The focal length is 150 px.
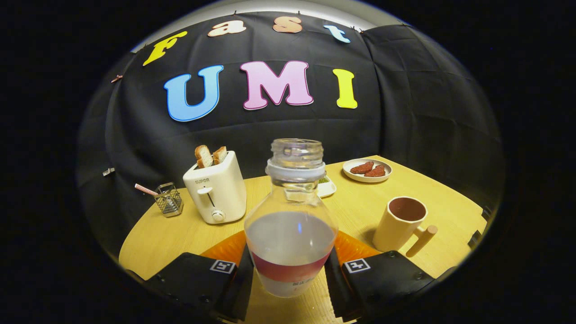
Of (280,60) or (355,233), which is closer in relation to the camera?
(355,233)

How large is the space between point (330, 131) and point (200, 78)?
29.10 inches

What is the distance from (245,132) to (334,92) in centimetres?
54.8

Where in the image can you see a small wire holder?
(168, 199)

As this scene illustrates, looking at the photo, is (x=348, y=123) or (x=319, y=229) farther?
(x=348, y=123)

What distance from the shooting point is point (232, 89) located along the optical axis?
1.738 feet

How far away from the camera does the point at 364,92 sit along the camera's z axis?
0.765 meters

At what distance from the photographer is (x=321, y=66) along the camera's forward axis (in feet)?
2.037

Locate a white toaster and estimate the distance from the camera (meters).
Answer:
[217,189], 0.285 meters

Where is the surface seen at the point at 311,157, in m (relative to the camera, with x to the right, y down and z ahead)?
(0.011, -0.007, 0.079)

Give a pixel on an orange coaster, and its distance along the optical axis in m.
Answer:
[225,249], 0.085 m

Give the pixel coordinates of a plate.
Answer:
(354,176)

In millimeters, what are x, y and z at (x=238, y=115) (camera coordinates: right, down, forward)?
(-232, -265, 580)

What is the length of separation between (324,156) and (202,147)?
617 millimetres

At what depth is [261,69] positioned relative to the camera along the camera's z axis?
21.02 inches

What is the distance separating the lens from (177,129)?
1.618ft

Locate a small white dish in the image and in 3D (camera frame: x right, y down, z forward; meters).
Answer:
(326,186), at (0.109, 0.067, 0.445)

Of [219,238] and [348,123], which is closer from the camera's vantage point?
[219,238]

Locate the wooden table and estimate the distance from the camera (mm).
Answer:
[180, 234], 259 mm

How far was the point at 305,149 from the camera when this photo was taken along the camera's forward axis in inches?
3.07

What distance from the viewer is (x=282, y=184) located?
3.15 inches

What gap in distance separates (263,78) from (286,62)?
0.173 meters

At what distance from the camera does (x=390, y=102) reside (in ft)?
2.587
